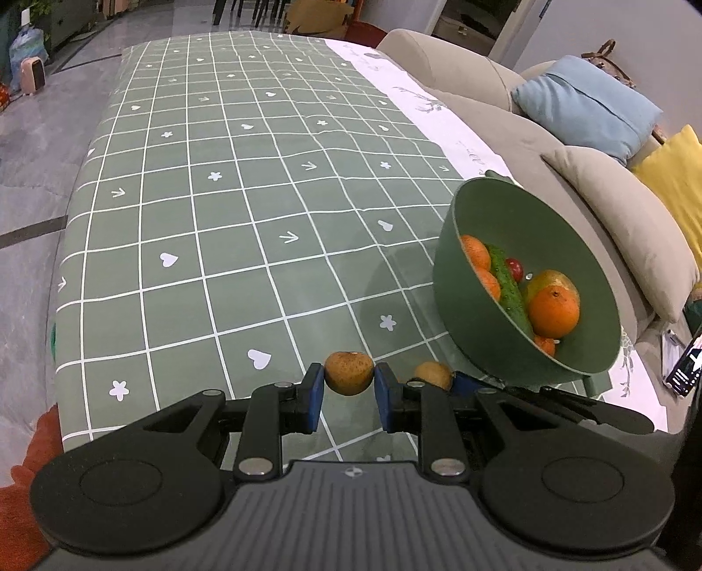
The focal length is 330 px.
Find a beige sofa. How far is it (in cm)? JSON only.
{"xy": [614, 207], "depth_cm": 46.3}
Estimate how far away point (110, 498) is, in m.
0.040
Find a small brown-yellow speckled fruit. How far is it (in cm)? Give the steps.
Position in the image: (349, 372)
Opposite edges: (349, 352), (349, 396)
Apparent size = 396 − 352 = 44 px
Actual size ≈ 2.1 cm
Distance from the camera = focal length × actual size ÷ apparent size = 330 × 2.1 ÷ 44 = 15.8 cm
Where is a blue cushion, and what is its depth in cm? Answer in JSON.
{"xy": [588, 106], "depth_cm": 70.1}
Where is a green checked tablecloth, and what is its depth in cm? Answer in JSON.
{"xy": [228, 211], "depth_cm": 26.4}
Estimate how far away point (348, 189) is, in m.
0.323
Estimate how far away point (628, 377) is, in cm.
31.2
